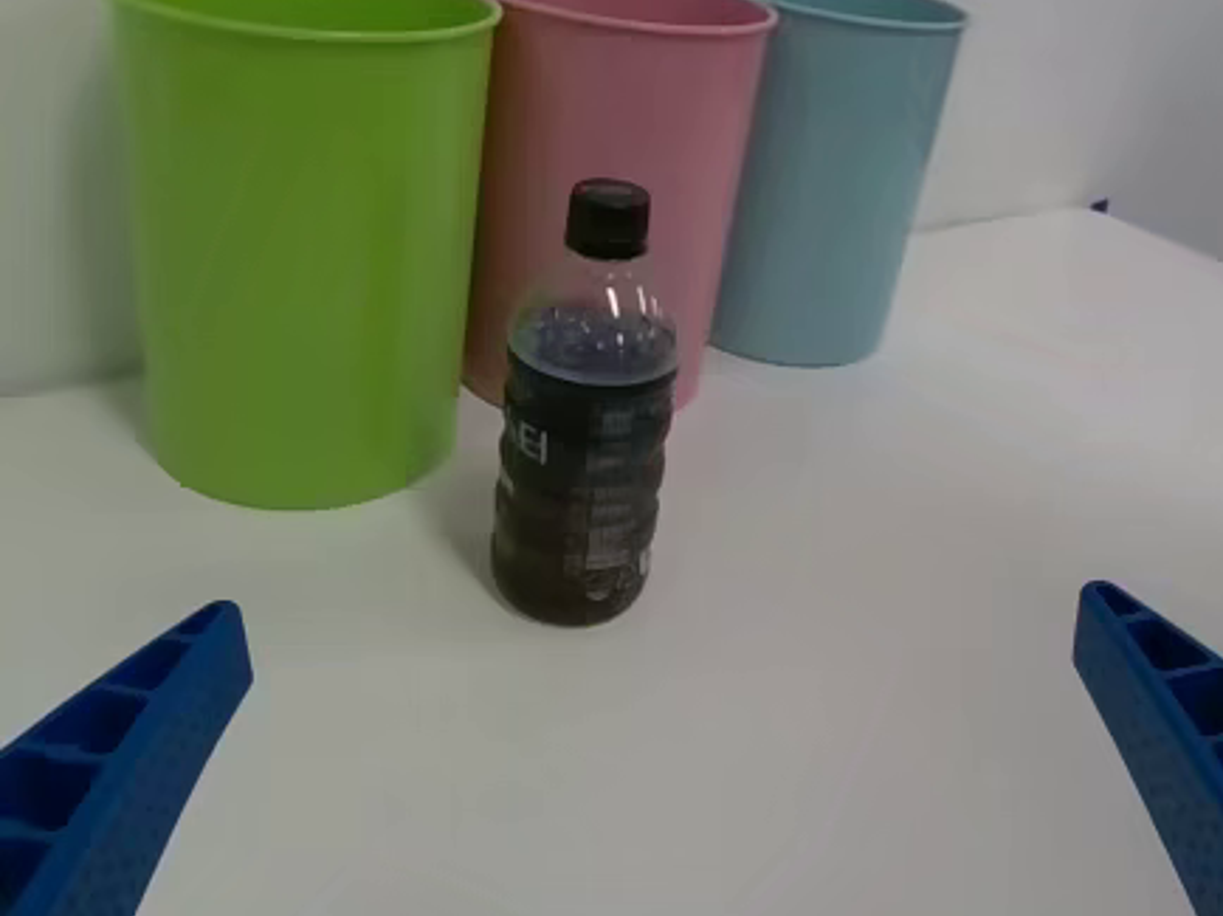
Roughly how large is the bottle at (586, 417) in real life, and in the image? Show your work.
Actual span: about 18.7 cm
Endpoints: (570, 625), (605, 178)
Span in pixels = sqrt((605 - 570)^2 + (625 - 178)^2) = 448 px
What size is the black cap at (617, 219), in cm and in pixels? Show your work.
Actual span: about 2.9 cm
Endpoints: (567, 215), (646, 222)
Span in pixels = sqrt((646 - 567)^2 + (222 - 215)^2) = 79 px
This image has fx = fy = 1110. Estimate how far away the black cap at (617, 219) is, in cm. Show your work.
Depth = focal length * actual span / span in pixels = 1110 * 2.9 / 79 = 40.7 cm
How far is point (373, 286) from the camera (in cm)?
47.5
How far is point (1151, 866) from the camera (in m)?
0.384
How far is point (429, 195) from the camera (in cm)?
47.6
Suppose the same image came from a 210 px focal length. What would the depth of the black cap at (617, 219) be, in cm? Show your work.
Depth = focal length * actual span / span in pixels = 210 * 2.9 / 79 = 7.7 cm
